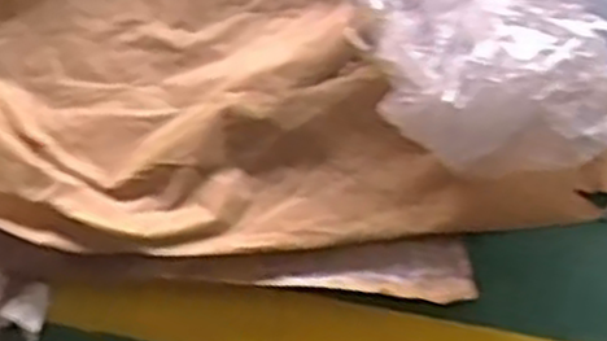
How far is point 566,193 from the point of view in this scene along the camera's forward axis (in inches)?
66.32

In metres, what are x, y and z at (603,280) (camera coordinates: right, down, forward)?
(0.483, 0.176, 1.638)

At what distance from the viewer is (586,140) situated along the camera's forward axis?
5.201 feet

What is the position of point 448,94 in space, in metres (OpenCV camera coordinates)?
(0.235, -0.125, 1.629)

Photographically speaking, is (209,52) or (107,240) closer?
(107,240)

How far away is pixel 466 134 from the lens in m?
1.629

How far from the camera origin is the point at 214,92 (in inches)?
68.88

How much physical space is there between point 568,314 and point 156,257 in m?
0.659

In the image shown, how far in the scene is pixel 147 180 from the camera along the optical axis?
1659 mm

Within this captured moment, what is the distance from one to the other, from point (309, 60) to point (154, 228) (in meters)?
0.419

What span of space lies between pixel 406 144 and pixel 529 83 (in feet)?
0.771

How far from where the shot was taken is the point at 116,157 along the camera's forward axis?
169.7cm

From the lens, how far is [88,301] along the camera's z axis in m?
1.542

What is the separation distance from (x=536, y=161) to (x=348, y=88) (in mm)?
350

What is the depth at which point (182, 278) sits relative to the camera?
5.190 feet

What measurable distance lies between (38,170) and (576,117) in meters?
0.866

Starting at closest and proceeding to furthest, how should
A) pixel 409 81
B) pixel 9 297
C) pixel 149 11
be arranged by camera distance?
pixel 9 297 < pixel 409 81 < pixel 149 11

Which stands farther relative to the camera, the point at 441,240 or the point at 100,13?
the point at 100,13

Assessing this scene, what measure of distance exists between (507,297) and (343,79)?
0.464 metres

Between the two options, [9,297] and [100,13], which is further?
[100,13]

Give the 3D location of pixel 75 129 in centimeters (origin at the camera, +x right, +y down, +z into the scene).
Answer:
(-39.2, -7.1, 170.5)

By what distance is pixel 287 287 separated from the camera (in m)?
1.599

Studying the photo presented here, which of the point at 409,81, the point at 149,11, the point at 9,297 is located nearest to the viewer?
the point at 9,297
